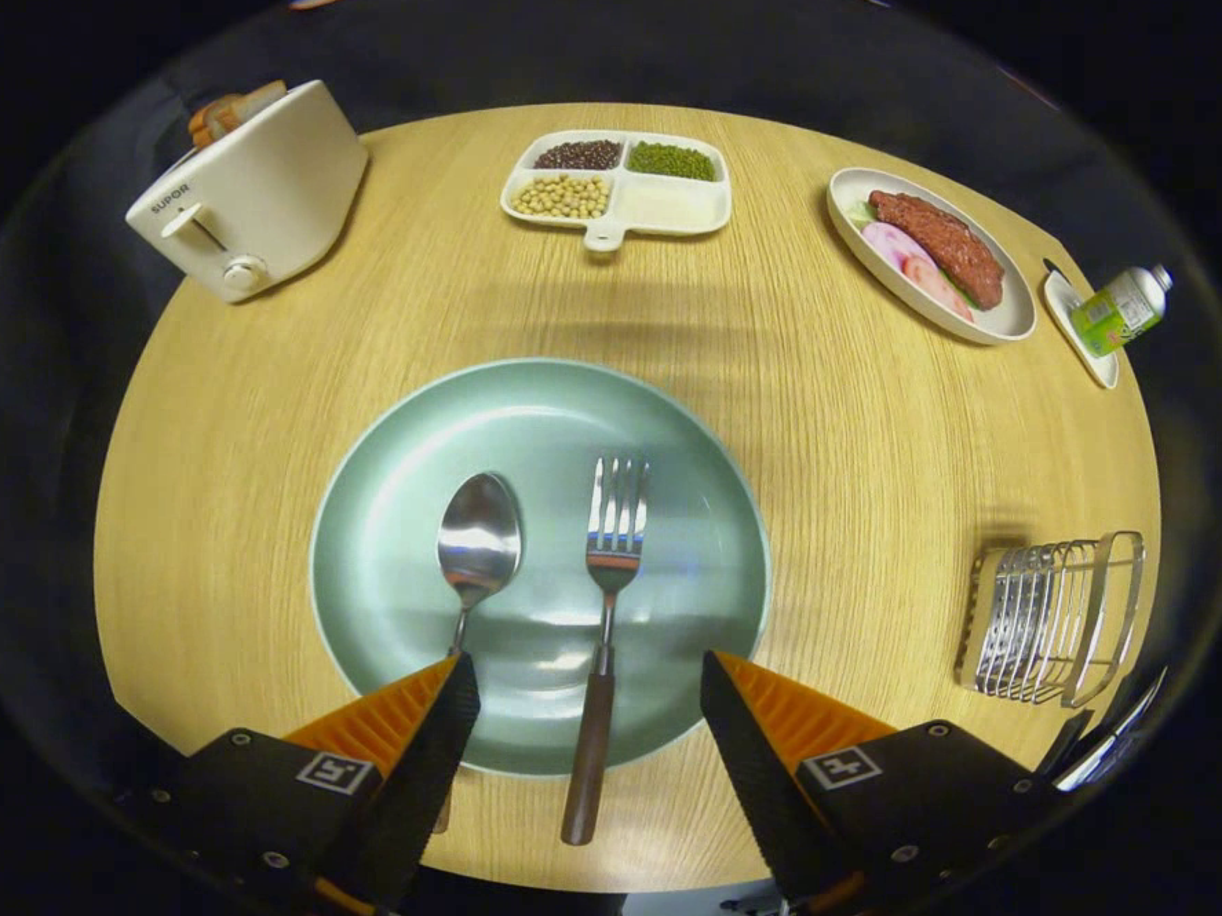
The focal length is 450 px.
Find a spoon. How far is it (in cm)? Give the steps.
Pixel: (478, 542)
Endpoints: (441, 566), (520, 558)
Size in pixels = √((520 - 441)² + (566 - 558)²) = 79 px
Physical size ≈ 3.7 cm
Depth = focal length · physical size / size in pixels = 450 · 3.7 / 79 = 21.1 cm
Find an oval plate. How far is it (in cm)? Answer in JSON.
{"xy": [933, 252], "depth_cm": 22.4}
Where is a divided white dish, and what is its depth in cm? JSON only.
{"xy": [617, 189], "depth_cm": 24.8}
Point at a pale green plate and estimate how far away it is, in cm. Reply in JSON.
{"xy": [385, 521], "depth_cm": 20.5}
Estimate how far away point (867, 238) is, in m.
0.230
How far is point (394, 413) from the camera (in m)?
0.193
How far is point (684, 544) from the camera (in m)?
0.198
